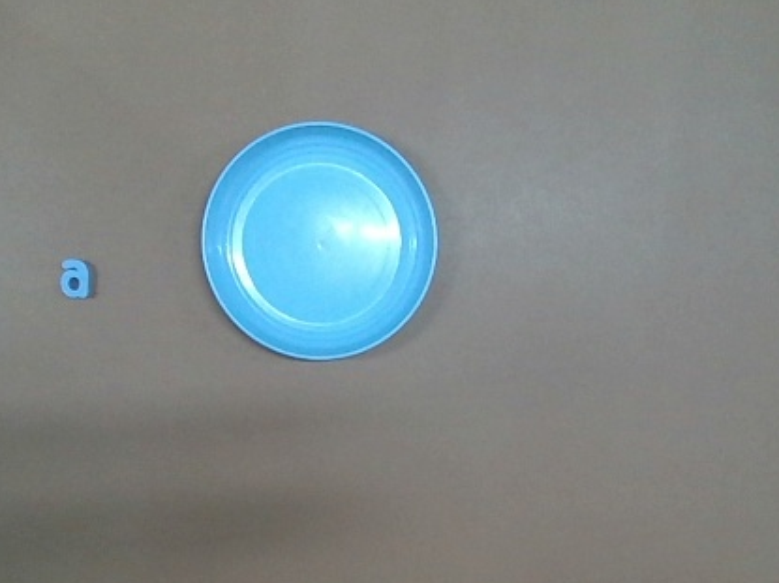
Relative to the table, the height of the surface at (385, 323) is 0.020m.
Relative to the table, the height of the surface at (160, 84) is 0.000m.
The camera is 0.645m above the table.
